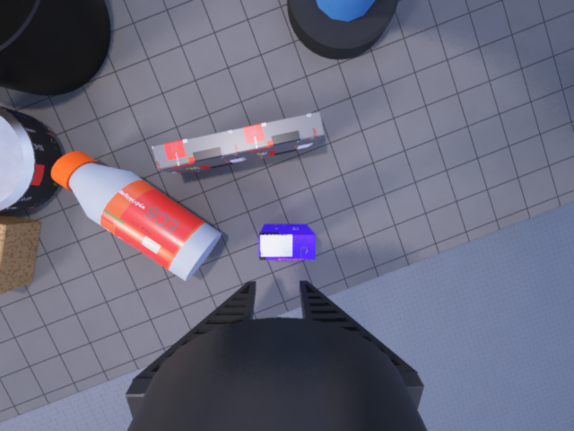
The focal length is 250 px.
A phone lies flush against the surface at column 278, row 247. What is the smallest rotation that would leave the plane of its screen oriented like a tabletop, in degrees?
0 degrees

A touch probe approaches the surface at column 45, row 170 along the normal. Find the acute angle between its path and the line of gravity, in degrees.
90 degrees

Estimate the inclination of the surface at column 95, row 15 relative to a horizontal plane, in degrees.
81 degrees

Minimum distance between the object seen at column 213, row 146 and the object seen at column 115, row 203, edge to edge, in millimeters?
19 millimeters

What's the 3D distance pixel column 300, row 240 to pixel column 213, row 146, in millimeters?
89 millimeters

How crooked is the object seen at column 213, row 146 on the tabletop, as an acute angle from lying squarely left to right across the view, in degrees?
12 degrees

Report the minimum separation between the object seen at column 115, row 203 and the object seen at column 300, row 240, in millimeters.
35 millimeters

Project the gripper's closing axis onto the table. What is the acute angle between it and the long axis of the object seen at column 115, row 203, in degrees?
35 degrees

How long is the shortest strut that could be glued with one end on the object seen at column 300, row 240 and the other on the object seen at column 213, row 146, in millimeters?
58 millimeters

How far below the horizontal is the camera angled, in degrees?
85 degrees

